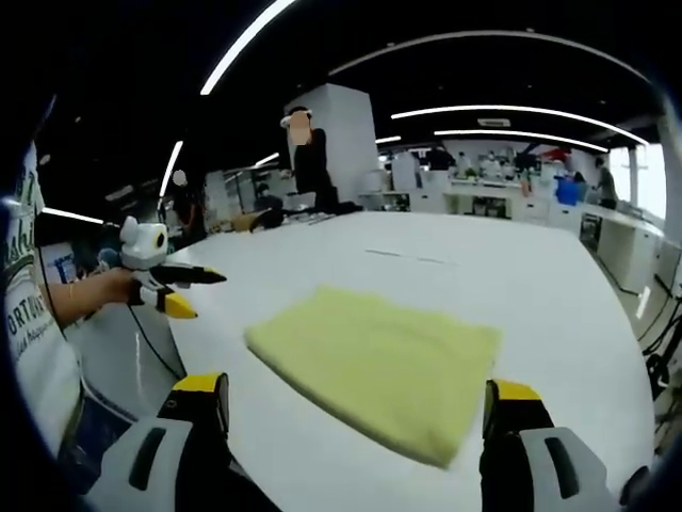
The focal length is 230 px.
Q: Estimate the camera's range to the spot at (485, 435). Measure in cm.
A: 6.5
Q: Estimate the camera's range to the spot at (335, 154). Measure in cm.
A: 276.3
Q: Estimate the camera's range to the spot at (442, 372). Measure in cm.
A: 23.8
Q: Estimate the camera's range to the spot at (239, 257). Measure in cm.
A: 83.2
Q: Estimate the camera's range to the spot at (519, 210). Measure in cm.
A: 174.2
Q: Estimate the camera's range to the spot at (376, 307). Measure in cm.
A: 38.3
